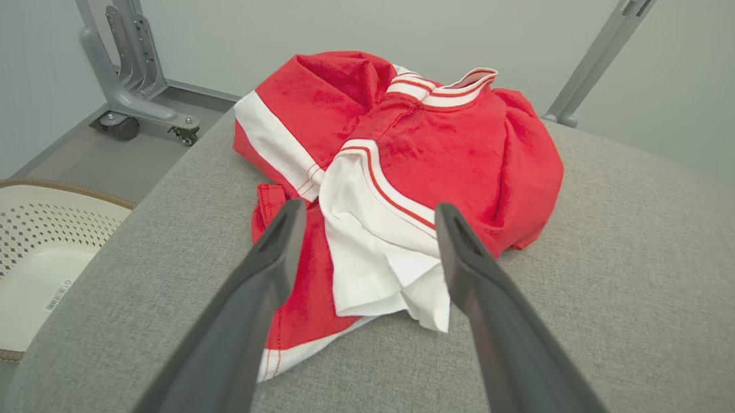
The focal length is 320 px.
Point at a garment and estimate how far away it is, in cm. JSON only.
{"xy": [448, 146], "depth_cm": 26.4}
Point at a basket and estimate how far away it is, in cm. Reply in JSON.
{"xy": [18, 265], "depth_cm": 51.3}
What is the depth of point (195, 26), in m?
0.698
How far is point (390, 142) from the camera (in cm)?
22.3
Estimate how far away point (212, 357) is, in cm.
6.1
